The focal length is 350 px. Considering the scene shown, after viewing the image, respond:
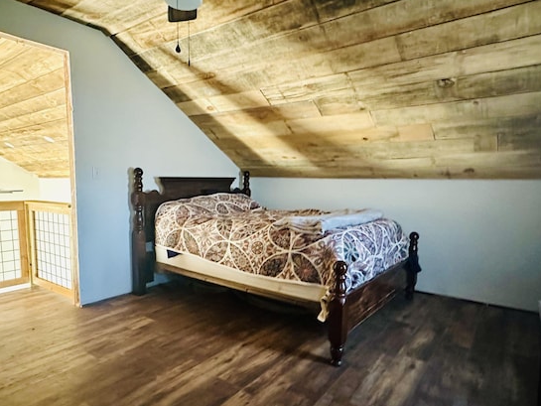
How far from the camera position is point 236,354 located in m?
2.23

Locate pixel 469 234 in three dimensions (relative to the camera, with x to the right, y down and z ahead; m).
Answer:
(1.87, 0.31, 3.37)

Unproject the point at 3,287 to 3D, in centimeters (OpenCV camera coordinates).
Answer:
(-289, 91, 356)

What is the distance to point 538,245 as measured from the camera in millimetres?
3078

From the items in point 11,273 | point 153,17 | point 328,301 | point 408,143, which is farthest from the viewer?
point 11,273

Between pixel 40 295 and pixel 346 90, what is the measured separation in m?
3.45

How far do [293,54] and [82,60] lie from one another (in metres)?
1.78

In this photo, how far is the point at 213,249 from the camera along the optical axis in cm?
284

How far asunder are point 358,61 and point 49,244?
3506mm

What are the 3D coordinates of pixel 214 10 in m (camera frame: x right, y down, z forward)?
(-0.38, -1.30, 2.37)

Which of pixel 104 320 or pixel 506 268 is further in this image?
pixel 506 268

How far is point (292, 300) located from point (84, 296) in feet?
6.19

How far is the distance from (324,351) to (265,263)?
71cm

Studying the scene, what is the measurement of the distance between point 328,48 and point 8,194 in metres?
4.51

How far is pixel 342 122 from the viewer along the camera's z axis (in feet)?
10.2

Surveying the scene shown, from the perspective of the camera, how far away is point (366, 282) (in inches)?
95.3

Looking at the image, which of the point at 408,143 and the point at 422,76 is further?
the point at 408,143

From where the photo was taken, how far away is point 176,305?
10.1 feet

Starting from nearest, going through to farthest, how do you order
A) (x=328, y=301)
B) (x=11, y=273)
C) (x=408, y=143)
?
(x=328, y=301)
(x=408, y=143)
(x=11, y=273)

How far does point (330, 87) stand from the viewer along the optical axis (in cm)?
278

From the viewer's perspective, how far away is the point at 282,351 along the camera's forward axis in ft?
7.54

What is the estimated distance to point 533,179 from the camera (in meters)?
3.07

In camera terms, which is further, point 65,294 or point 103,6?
point 65,294
